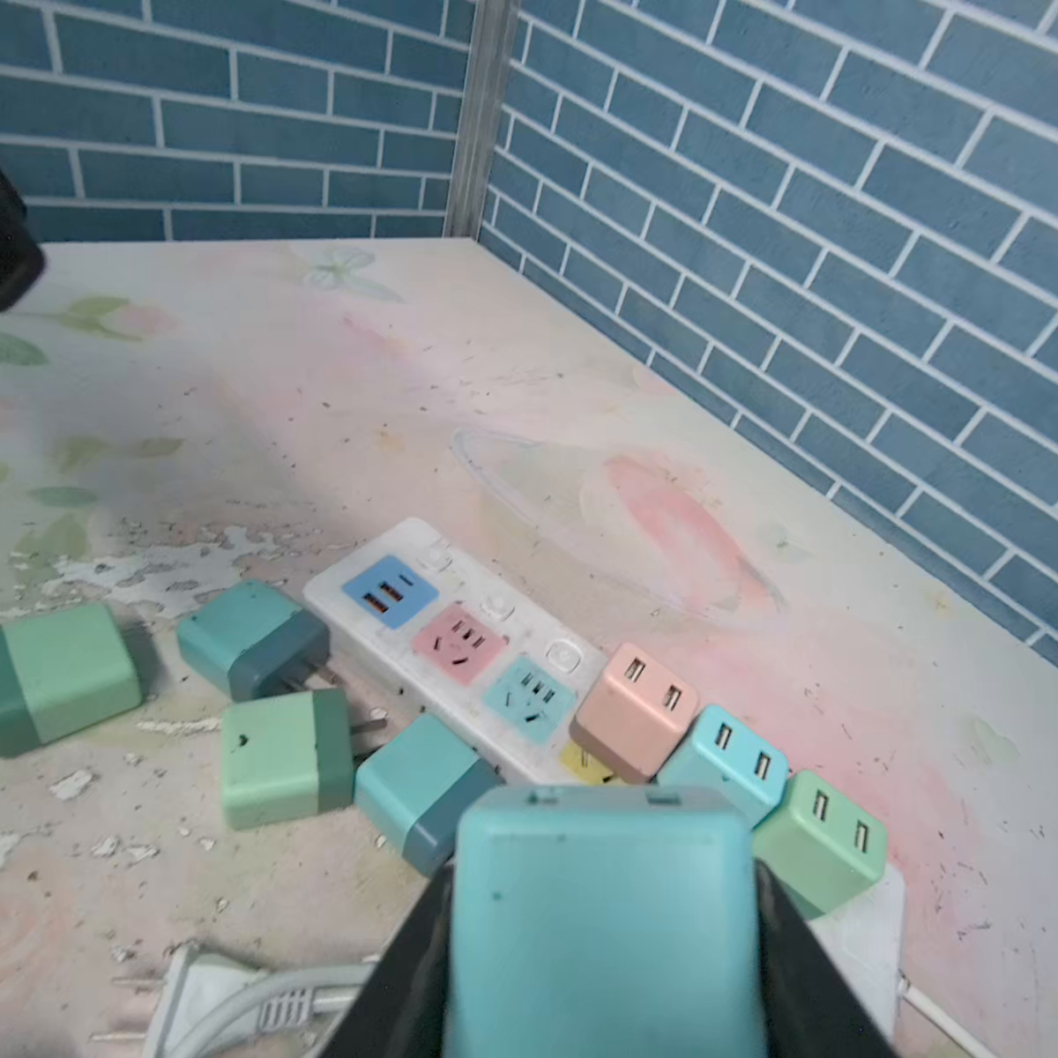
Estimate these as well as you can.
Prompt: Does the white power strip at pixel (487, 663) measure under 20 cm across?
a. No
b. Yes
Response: b. Yes

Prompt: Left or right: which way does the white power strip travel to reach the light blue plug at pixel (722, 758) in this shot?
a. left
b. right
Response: b. right

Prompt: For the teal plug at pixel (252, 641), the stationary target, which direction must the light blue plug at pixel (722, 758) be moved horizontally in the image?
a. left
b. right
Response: a. left

